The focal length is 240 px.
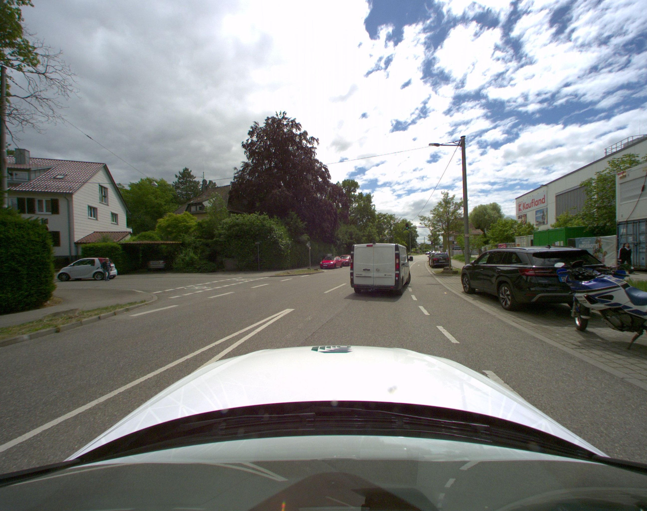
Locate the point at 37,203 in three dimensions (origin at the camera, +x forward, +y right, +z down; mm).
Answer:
(21375, -25674, -4392)

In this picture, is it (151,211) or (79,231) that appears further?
(151,211)

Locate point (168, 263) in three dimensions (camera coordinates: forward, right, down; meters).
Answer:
(22.74, -15.03, 0.86)

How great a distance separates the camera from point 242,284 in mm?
14490

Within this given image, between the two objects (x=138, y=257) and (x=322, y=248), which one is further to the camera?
(x=322, y=248)

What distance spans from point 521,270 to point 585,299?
161 cm

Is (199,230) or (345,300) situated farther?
(199,230)

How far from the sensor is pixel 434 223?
1811 centimetres

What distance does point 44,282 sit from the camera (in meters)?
8.21

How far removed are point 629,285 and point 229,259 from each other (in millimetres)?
23782

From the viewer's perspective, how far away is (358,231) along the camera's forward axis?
153 feet

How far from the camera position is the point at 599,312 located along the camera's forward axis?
418 centimetres

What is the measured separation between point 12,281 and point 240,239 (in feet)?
52.8

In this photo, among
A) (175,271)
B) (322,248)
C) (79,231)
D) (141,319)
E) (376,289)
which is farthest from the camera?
(322,248)

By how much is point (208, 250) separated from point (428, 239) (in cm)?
3481

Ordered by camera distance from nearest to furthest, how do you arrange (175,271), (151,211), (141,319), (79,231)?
(141,319) < (175,271) < (79,231) < (151,211)

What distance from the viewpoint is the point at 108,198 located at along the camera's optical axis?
2777cm

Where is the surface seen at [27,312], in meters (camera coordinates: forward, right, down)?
(7.67, -9.53, 1.83)

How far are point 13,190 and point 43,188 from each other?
20.0 meters

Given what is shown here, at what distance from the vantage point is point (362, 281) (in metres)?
8.96

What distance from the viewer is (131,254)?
2293 centimetres

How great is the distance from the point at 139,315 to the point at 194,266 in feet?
52.5

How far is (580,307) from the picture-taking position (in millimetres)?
4429
